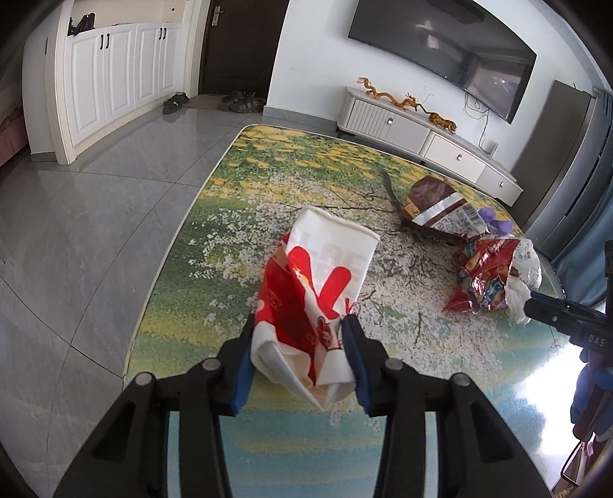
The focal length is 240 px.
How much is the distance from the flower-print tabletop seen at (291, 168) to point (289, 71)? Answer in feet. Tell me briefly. 5.7 ft or so.
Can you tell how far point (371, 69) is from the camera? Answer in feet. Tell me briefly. Depth: 4.1 ft.
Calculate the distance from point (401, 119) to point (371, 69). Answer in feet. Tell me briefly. Looks like 1.5 ft.
